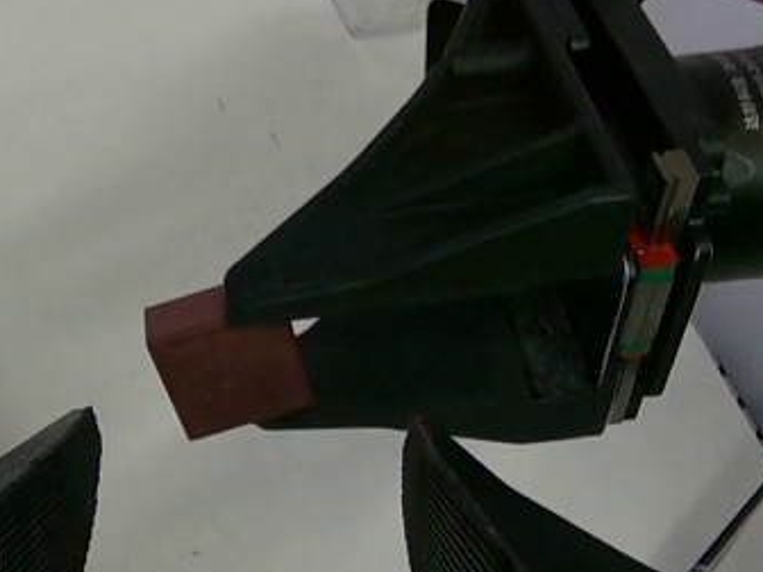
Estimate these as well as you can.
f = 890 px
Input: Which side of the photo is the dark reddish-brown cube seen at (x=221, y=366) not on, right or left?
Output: Right
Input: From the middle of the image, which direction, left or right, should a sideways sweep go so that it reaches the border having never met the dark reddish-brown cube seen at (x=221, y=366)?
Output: Right
